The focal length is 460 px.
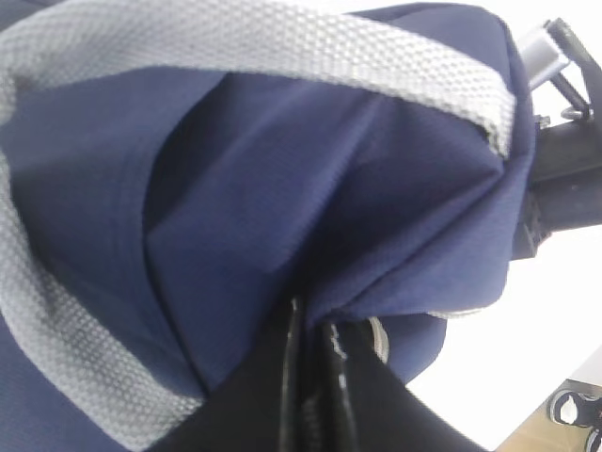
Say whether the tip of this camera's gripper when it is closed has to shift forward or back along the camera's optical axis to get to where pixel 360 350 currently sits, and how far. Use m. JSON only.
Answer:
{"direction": "back", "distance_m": 0.031}

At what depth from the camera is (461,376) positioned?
0.403 metres

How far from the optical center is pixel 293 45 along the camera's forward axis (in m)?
0.100

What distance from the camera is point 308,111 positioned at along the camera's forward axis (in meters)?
0.101

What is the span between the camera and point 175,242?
0.319 ft

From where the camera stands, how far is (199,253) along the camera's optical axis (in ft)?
0.322

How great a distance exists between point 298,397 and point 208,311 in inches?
1.24

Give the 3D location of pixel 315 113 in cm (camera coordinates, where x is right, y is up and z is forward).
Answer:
(0.3, 2.1, 10.1)

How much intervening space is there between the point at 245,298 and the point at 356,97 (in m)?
0.051

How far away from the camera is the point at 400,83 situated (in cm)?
10.2

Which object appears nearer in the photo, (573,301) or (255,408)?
(255,408)

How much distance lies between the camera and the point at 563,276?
47.4 centimetres

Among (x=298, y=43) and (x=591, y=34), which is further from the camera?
(x=591, y=34)

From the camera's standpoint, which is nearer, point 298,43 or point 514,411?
point 298,43

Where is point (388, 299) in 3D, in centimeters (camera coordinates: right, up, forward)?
(1.9, -1.9, 10.0)

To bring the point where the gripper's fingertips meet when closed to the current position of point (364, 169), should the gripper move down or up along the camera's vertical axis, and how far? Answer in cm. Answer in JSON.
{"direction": "up", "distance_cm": 4.1}

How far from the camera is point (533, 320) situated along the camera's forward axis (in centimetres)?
44.9

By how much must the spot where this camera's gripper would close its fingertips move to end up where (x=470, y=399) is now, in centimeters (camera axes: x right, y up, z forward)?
(14.6, -13.3, 28.7)

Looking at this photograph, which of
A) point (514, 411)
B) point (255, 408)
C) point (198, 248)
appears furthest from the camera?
point (514, 411)

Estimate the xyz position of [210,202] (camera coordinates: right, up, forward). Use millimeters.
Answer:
(-19, 2, 97)

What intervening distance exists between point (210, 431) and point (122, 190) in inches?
2.10

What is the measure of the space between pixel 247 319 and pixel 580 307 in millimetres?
497

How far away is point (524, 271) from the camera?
443 millimetres

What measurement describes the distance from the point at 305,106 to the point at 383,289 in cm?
4.3

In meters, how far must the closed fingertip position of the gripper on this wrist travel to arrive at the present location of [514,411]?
0.403

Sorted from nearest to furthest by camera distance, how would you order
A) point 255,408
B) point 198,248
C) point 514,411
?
1. point 255,408
2. point 198,248
3. point 514,411

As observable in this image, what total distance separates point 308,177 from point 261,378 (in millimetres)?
42
